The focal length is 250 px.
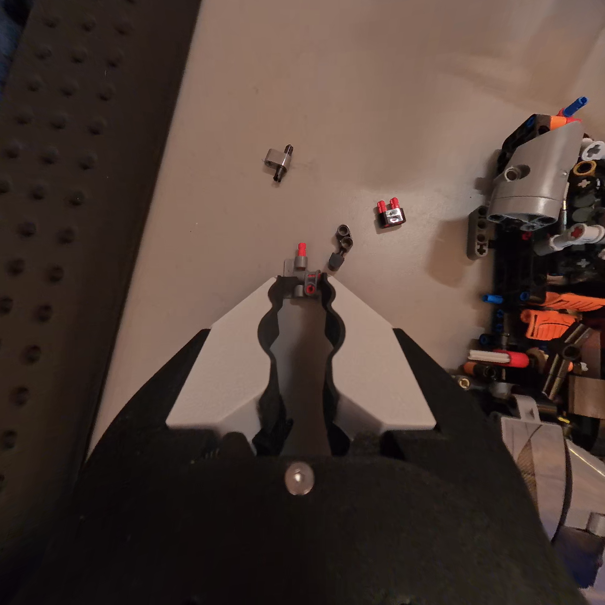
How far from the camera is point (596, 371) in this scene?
121 millimetres

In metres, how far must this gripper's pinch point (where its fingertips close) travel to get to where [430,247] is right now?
0.08

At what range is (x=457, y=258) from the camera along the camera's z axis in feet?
0.51

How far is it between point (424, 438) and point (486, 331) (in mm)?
121

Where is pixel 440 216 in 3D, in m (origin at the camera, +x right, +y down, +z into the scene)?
(0.086, -0.053, 0.158)

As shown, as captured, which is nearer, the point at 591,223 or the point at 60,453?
the point at 591,223

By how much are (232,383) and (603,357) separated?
0.17 metres

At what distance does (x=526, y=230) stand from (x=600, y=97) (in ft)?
0.44

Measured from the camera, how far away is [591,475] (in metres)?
0.10

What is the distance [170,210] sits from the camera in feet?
0.53

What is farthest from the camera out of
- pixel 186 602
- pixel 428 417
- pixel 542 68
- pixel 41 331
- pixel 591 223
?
pixel 542 68

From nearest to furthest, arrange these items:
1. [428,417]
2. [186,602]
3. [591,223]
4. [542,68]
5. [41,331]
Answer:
[186,602] < [428,417] < [591,223] < [41,331] < [542,68]

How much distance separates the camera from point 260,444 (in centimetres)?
14.6

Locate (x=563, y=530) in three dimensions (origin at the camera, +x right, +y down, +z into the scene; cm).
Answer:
(10.1, 8.8, 9.8)

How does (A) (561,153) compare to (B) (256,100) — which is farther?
(B) (256,100)

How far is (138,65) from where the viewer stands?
15.1 centimetres

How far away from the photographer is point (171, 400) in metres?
0.07

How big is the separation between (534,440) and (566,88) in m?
0.22

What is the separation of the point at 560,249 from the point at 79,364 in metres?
0.25

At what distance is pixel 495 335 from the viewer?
13.6 cm

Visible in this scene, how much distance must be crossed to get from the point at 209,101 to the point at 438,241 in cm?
17.5

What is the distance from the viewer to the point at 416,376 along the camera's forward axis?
7.5 cm

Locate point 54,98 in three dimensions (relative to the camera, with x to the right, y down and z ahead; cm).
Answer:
(-14.6, -12.0, 14.9)

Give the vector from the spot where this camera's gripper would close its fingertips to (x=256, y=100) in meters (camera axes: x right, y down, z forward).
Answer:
(-0.031, -0.119, 0.016)

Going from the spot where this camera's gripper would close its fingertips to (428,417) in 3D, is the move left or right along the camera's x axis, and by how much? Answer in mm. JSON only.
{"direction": "right", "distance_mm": 32}

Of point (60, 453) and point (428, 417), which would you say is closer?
point (428, 417)

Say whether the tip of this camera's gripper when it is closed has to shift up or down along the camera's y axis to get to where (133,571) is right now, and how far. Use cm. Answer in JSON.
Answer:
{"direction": "down", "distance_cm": 5.6}
